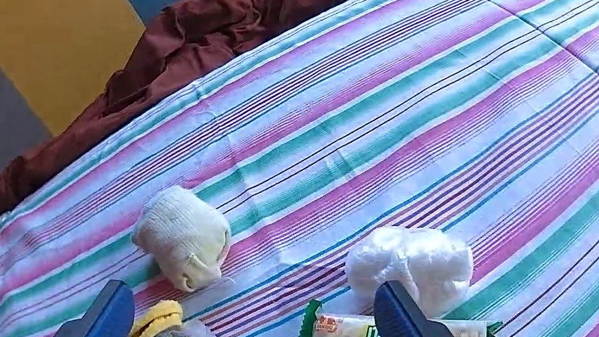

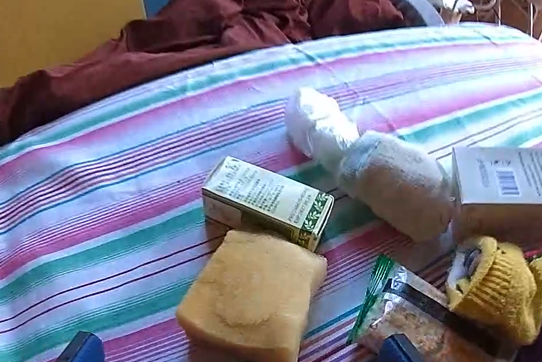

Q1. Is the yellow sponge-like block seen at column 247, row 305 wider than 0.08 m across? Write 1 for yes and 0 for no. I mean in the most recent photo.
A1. 0

